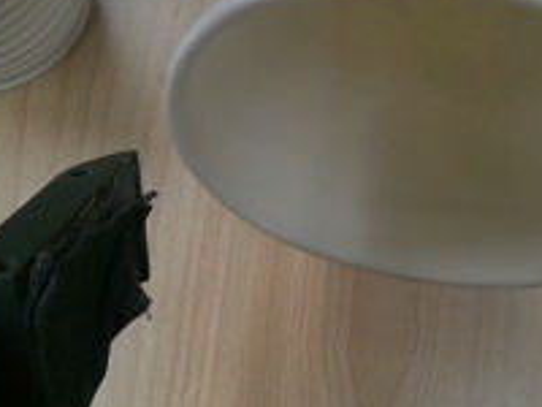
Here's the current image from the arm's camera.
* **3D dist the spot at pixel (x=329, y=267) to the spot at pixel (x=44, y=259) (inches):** 5
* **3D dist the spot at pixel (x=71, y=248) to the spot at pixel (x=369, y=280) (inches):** 5
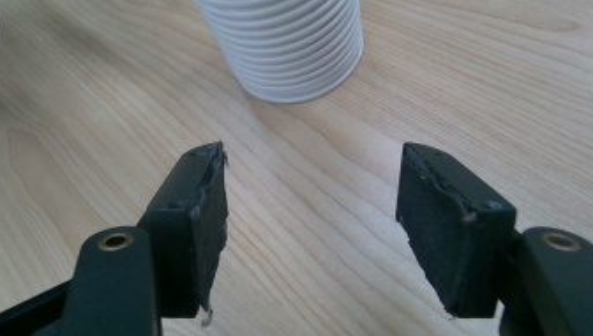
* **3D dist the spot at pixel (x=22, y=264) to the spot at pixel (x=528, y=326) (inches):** 9
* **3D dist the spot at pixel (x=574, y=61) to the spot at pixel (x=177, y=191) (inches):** 7
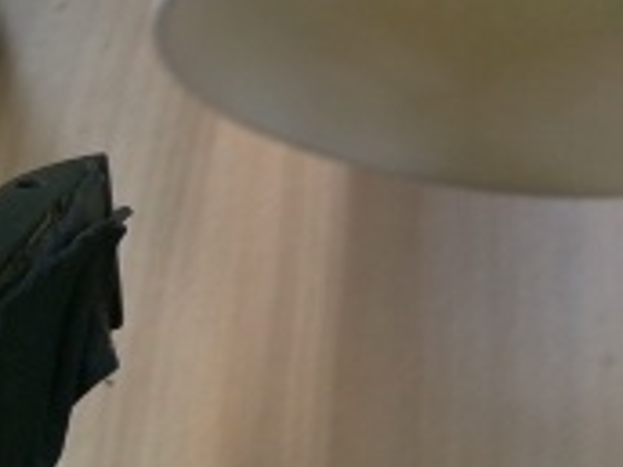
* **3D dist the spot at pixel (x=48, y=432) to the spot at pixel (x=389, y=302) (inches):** 5
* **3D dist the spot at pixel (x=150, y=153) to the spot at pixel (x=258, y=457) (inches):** 3
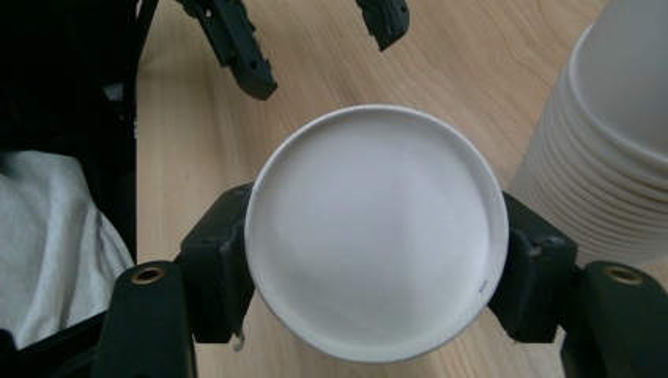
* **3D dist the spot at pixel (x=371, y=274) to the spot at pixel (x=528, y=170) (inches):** 5
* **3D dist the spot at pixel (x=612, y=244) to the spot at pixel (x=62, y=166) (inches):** 14
